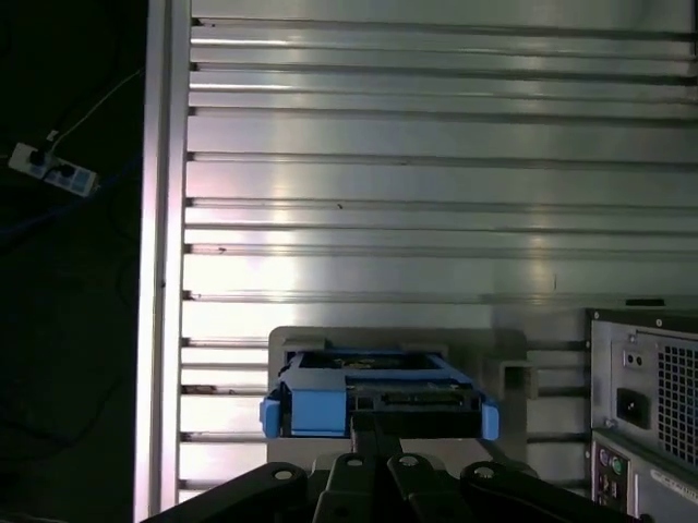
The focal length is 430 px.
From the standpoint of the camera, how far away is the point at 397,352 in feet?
1.117

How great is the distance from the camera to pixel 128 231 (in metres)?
1.166

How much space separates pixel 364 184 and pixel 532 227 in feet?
0.494

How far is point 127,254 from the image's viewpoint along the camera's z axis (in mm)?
1164

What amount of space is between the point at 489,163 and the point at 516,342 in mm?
156

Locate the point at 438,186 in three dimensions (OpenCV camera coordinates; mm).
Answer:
(79, -70, 374)

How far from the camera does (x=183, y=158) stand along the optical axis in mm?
370

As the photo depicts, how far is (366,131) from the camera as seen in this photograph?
1.230ft

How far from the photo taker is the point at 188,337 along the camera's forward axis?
1.202 feet

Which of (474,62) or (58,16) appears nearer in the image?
(474,62)

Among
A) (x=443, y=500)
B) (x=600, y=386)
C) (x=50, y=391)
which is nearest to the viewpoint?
(x=443, y=500)

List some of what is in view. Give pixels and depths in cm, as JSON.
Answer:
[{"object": "disk", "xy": [376, 396], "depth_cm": 21.6}]

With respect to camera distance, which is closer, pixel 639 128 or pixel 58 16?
pixel 639 128

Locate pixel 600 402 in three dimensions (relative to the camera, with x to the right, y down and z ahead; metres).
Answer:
(0.211, 0.112, 0.357)

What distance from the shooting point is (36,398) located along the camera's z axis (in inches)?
45.36

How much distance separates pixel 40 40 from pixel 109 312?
78.3 centimetres

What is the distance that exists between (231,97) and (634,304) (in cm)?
39.4

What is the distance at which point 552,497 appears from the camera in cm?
9.9
